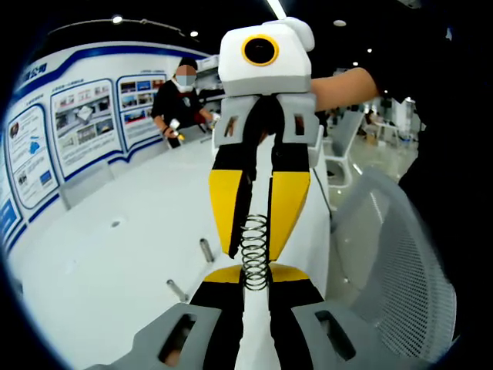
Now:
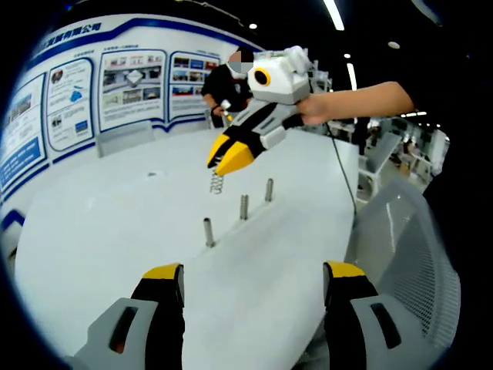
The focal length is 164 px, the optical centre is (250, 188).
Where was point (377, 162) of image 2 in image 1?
[343, 144]
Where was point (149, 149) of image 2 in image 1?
[110, 191]
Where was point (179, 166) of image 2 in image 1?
[139, 207]
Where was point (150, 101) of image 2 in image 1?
[105, 134]
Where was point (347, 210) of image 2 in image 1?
[320, 216]
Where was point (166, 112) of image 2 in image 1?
[122, 142]
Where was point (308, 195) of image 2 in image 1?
hidden
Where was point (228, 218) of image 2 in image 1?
[195, 262]
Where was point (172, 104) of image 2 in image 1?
[126, 132]
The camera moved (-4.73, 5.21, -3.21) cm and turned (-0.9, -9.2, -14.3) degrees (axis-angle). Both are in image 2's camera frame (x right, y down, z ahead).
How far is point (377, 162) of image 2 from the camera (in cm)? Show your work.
Same point in image 1: (343, 144)
Lens distortion: too large to triangulate
Depth ≈ 95.3 cm
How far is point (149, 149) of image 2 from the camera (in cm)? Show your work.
Same point in image 1: (110, 191)
Lens distortion: too large to triangulate
Depth ≈ 76.5 cm
